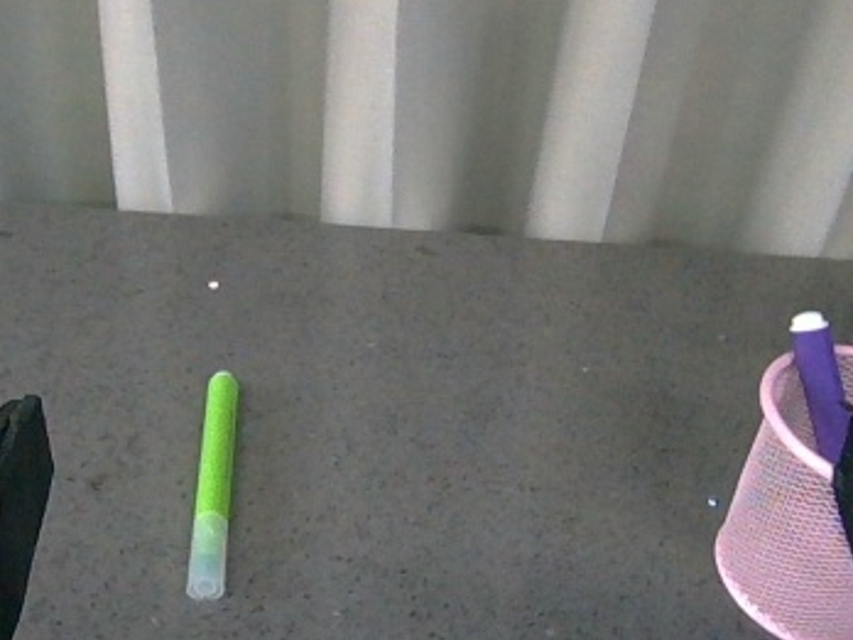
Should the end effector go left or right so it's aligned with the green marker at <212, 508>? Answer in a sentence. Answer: Compared with the jaws, the green marker at <212, 508> is off to the left.
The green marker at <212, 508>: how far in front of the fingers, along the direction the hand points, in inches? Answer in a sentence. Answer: The green marker at <212, 508> lies ahead of the gripper tips, along the gripper axis, by 9.6 inches.
